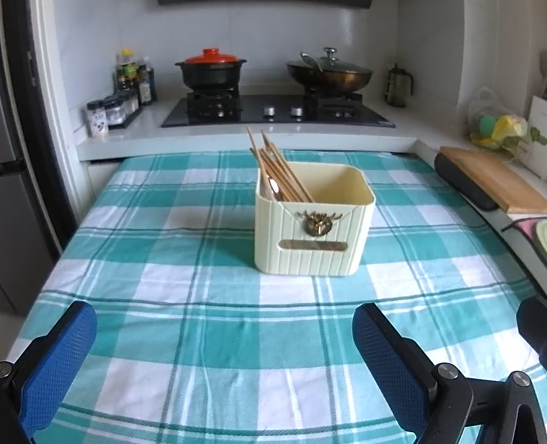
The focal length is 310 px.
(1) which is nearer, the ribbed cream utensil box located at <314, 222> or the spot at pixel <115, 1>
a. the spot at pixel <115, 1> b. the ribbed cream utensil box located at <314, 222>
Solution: b.
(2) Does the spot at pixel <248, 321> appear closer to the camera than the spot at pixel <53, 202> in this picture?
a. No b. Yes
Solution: b.
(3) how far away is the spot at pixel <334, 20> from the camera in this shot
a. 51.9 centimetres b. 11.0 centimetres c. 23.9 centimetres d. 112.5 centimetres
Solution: d.
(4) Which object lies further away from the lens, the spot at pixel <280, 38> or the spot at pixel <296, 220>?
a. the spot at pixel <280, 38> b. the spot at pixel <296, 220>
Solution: a.
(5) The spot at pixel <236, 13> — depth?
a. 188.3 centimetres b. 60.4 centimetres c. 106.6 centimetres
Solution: c.
